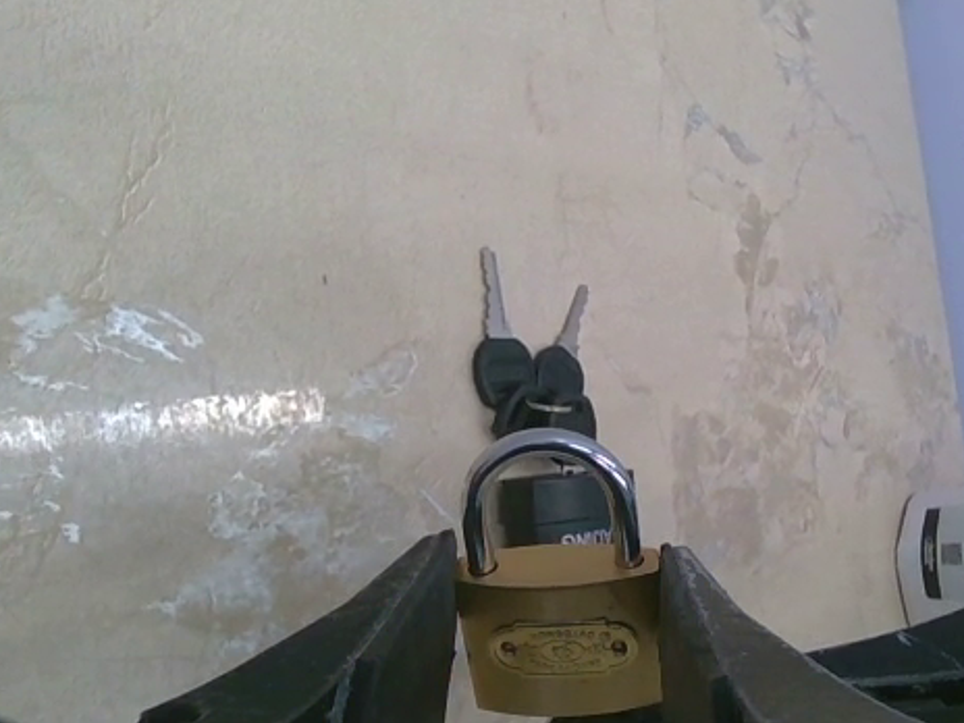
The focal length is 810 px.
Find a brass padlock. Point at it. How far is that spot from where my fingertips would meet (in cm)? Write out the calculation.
Where the fingertips would meet: pixel (556, 564), depth: about 14.8 cm
Brass padlock: pixel (557, 620), depth: about 14.0 cm
Ahead = object depth - fingertip depth = 14.0 - 14.8 = -0.8 cm
Right of the fingertips: about 0.1 cm
Down from the fingertips: about 0.8 cm
Total distance = sqrt(ahead^2 + right^2 + down^2) = sqrt((-0.8)^2 + 0.1^2 + 0.8^2) = 1.1 cm
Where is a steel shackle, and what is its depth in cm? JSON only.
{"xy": [543, 443], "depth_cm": 13.5}
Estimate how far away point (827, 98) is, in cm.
55.6
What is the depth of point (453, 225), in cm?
30.8
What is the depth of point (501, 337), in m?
0.313
